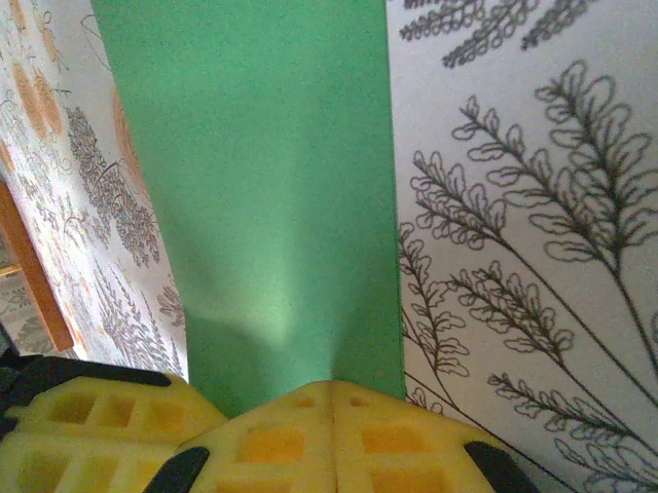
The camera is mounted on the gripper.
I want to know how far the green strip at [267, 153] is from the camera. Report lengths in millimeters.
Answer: Roughly 79 mm.
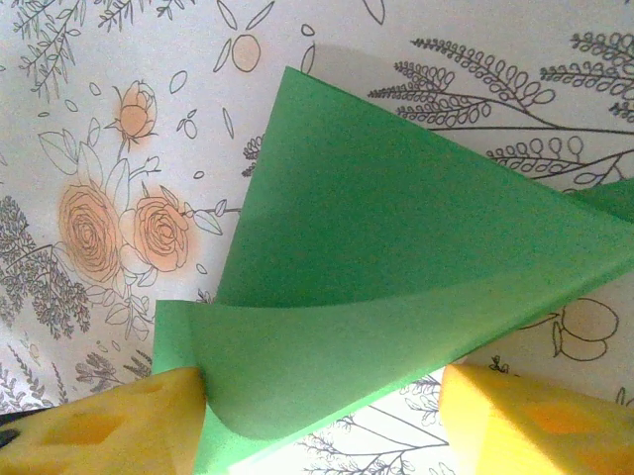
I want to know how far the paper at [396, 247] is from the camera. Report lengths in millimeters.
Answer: Roughly 85 mm.
